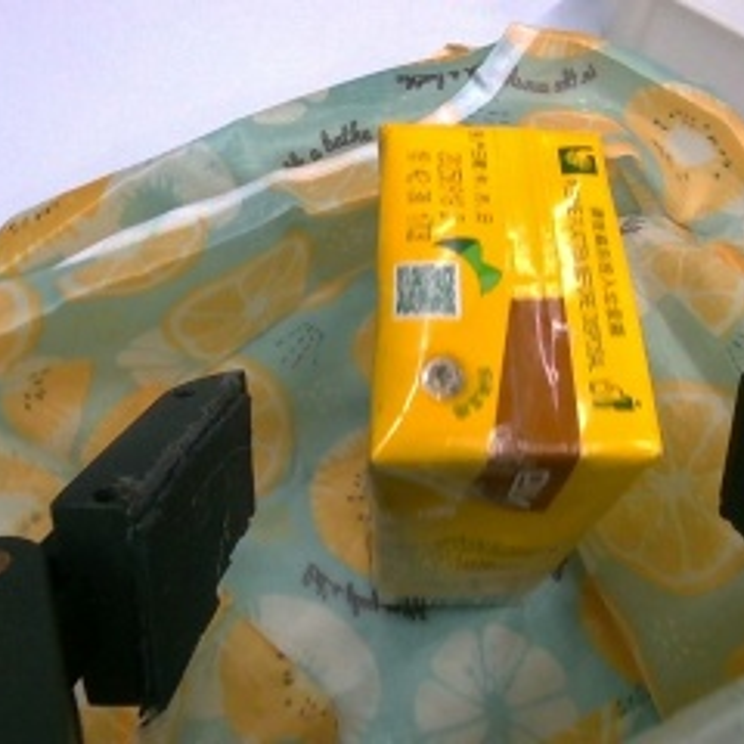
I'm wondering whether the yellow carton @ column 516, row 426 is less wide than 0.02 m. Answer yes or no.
no
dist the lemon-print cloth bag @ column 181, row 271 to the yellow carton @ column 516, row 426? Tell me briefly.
Close to 0.097 m.
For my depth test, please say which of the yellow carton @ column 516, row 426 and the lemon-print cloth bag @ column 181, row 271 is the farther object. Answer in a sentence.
The lemon-print cloth bag is further away.
